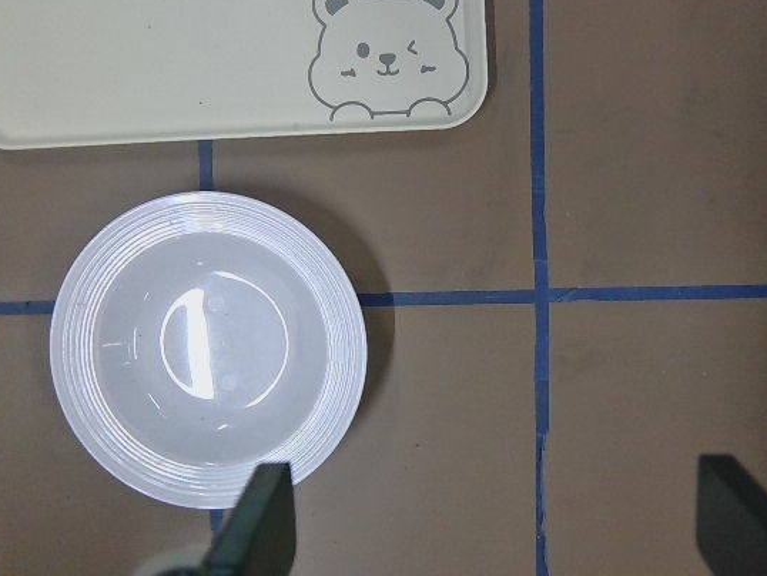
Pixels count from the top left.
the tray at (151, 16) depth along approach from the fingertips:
13 in.
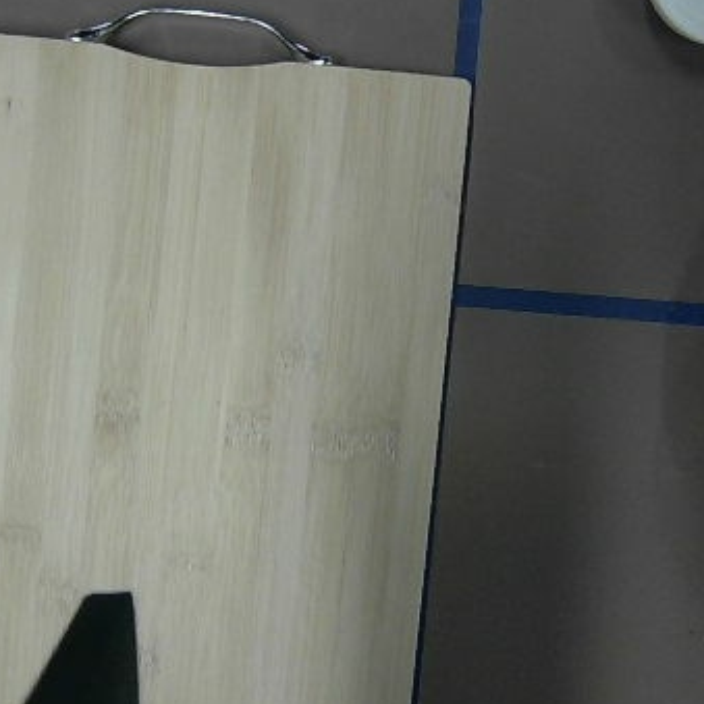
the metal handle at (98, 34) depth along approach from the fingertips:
11 in.
